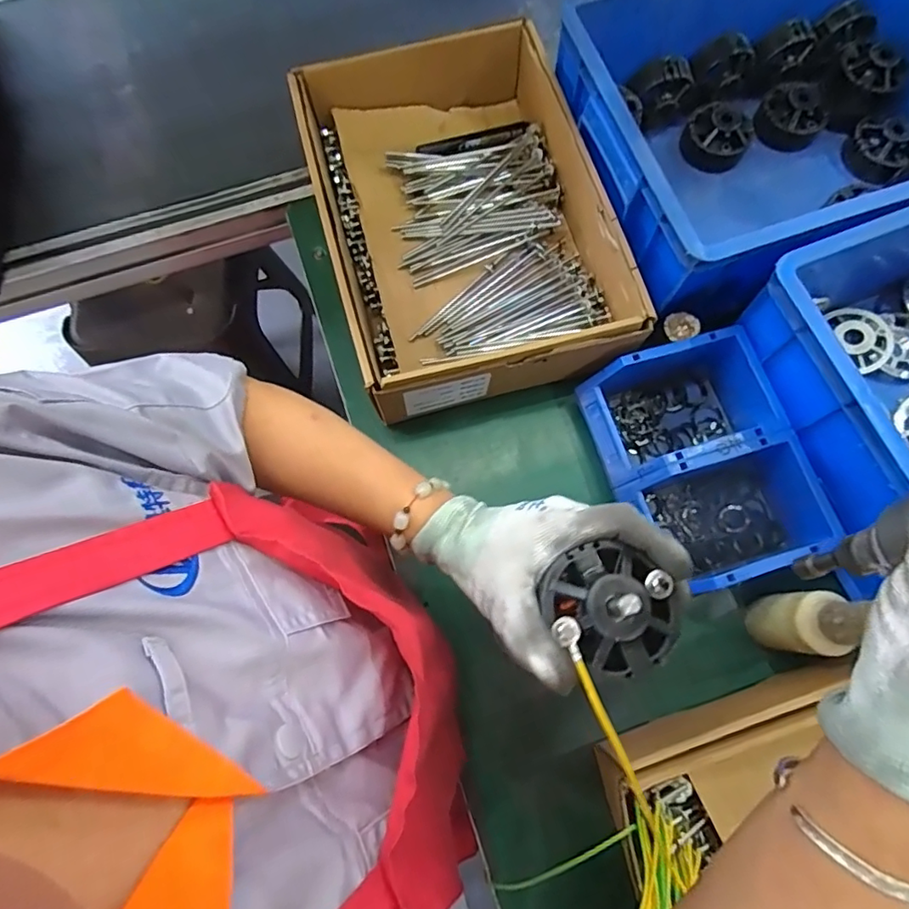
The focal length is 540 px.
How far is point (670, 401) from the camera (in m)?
0.481
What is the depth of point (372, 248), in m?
0.521
